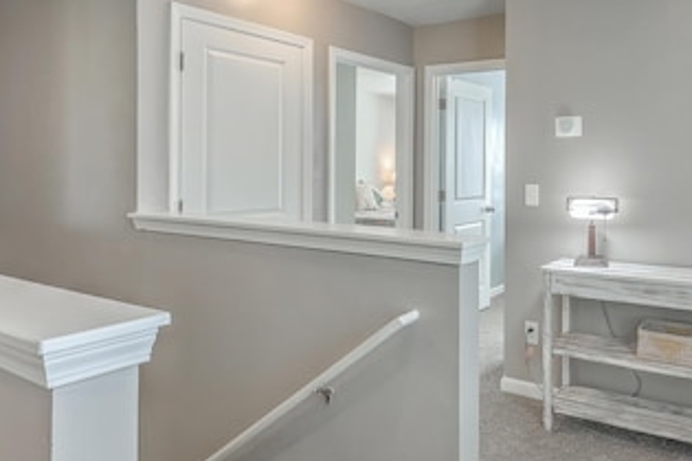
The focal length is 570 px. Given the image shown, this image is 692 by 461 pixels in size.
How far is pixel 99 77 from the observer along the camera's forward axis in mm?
3167

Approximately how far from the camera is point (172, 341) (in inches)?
119

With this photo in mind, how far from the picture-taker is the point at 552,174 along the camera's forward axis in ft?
10.1

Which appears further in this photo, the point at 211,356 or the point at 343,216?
the point at 343,216

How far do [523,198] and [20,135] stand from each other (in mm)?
3001

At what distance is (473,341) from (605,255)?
1.45m

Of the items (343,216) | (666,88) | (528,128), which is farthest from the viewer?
(343,216)

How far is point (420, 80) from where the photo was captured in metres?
4.47

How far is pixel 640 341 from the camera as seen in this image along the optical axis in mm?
2566

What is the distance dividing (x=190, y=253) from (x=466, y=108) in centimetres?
298

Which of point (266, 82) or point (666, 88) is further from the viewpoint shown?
point (266, 82)

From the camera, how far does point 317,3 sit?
3.72m

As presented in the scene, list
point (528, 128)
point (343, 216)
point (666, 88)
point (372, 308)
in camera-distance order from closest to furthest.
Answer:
point (372, 308) → point (666, 88) → point (528, 128) → point (343, 216)

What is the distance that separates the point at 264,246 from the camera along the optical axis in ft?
8.20

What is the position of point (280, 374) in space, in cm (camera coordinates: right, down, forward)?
(-23, 57, 250)

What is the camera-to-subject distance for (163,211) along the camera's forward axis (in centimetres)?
309

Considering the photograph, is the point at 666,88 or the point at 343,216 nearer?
the point at 666,88

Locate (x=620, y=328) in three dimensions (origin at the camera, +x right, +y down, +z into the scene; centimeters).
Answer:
(146, 51, 286)

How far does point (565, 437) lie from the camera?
281 centimetres

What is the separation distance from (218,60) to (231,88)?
0.17m

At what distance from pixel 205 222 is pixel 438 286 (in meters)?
1.25

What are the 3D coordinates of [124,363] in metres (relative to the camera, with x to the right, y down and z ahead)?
(-0.35, 0.21, 1.07)

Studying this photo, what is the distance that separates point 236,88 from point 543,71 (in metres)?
1.76
